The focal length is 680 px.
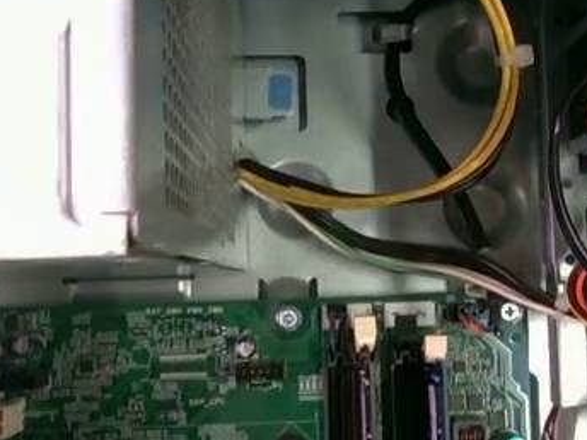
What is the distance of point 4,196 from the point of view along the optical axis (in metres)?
0.081

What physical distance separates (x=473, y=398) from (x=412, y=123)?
3.72 inches

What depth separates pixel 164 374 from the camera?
21.9cm

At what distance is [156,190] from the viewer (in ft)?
0.305

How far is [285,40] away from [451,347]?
11.9 centimetres

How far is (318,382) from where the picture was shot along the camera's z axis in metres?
0.217

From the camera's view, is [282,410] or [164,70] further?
[282,410]

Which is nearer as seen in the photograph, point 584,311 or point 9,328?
point 584,311

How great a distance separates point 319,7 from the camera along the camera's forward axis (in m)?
0.241

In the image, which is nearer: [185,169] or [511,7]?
[185,169]

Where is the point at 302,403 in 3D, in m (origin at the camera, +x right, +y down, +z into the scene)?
(0.003, 0.059, 0.216)

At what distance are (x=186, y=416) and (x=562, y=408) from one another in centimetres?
12.8

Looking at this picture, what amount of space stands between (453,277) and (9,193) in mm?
161

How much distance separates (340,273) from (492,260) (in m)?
0.051

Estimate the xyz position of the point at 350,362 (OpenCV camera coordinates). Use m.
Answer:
(0.018, 0.045, 0.213)

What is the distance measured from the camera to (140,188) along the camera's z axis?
0.275ft

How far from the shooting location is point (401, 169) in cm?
23.4

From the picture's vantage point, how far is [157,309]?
221 millimetres

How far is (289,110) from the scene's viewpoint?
237 mm

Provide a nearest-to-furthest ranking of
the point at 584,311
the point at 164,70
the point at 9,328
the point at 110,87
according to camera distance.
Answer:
the point at 110,87 < the point at 164,70 < the point at 584,311 < the point at 9,328

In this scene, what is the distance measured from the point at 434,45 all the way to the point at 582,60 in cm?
5.0

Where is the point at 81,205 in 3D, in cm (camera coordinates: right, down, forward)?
(-2.5, -0.2, 8.1)

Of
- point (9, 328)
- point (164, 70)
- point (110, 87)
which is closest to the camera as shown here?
point (110, 87)
